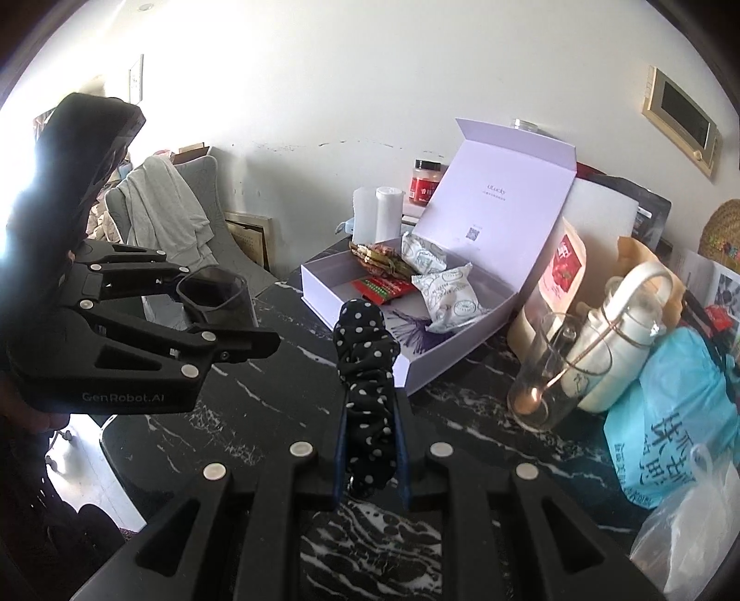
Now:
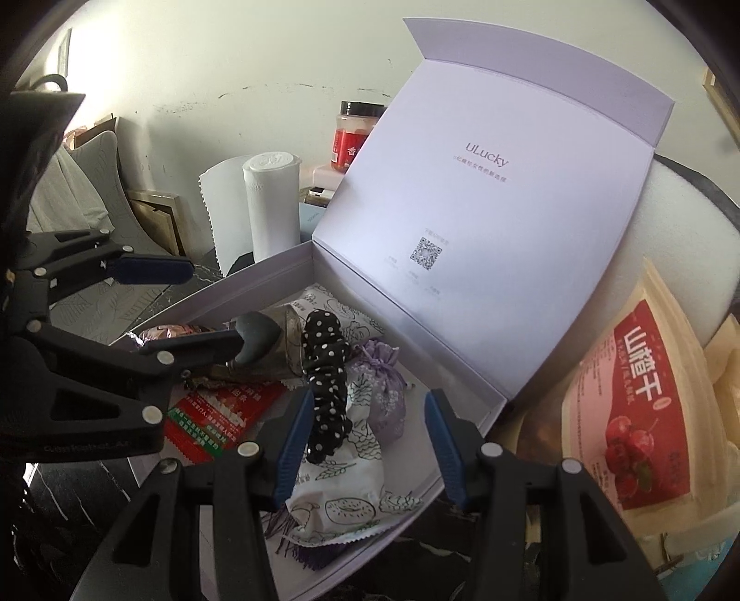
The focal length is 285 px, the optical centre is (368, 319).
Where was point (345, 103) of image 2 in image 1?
[418, 161]
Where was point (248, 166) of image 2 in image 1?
[379, 191]
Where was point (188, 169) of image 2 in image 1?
[285, 196]
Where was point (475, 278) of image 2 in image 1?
[494, 241]
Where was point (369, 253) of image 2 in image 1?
[445, 237]
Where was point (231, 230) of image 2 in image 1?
[363, 227]
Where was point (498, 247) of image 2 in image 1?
[503, 227]
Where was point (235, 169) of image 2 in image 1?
[370, 193]
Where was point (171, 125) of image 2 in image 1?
[271, 160]
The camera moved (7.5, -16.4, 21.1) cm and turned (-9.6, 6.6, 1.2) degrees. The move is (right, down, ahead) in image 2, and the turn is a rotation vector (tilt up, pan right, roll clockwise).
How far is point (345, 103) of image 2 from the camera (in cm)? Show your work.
Match in image 1: (418, 161)
Lens distortion: too large to triangulate
Depth ≈ 30.6 cm
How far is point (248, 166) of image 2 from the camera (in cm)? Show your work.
Match in image 1: (379, 191)
Lens distortion: too large to triangulate
Depth ≈ 22.2 cm
